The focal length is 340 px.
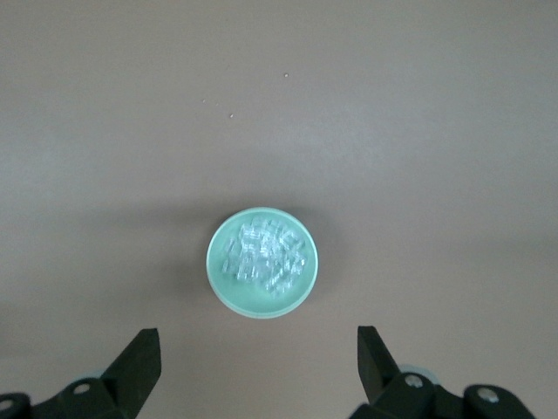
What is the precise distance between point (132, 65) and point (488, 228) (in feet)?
1.703

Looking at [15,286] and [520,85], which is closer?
[520,85]

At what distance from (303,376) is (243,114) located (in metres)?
0.372

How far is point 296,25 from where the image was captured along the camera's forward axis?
1.396ft

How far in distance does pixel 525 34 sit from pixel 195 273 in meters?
0.529

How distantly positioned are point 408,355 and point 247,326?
0.232 meters

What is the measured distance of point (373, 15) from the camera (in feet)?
1.390

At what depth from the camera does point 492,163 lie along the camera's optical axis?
1.456 feet

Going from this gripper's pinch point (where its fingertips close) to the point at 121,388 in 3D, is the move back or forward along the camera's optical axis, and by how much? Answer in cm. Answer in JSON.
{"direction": "back", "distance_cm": 5.0}

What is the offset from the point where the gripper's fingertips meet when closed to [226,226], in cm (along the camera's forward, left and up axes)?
(24.4, 5.5, 4.1)

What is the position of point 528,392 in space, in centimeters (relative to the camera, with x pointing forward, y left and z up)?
(48.0, -35.5, -26.0)

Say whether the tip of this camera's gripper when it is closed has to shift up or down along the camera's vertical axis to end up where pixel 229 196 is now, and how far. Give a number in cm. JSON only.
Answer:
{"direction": "up", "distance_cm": 7.8}

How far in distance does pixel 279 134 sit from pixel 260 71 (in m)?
0.084

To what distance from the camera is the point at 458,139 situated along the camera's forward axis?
0.441 m

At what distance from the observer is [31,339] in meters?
0.473

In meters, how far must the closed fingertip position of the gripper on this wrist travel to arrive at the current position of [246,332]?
0.329

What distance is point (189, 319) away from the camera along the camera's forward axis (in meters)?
0.470

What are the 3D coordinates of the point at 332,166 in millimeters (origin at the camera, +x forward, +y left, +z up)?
(446, -68, 59)

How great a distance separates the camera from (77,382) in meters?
0.104

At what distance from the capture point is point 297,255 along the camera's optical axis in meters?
0.431

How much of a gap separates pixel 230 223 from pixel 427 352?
0.333 meters

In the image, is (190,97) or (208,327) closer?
(190,97)

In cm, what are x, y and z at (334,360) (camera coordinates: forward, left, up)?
(47.6, -7.6, -21.2)

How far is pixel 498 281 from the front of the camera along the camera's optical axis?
46.2 centimetres
